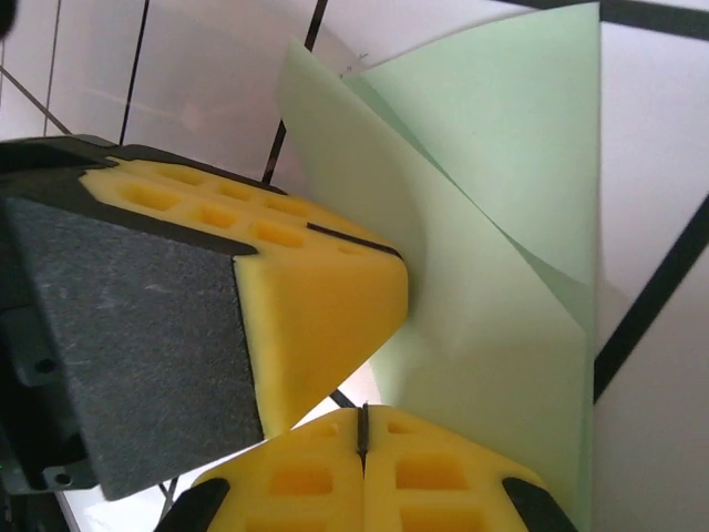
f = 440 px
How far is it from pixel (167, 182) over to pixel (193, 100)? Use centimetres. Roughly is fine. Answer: Around 8 cm.
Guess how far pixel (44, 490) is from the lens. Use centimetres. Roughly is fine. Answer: 9 cm from the camera.
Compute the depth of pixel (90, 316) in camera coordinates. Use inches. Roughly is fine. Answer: It's 3 in away.
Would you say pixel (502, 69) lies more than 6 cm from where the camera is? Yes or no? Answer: yes
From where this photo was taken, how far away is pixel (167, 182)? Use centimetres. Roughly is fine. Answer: It's 9 cm away.
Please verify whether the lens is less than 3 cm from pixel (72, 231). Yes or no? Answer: no
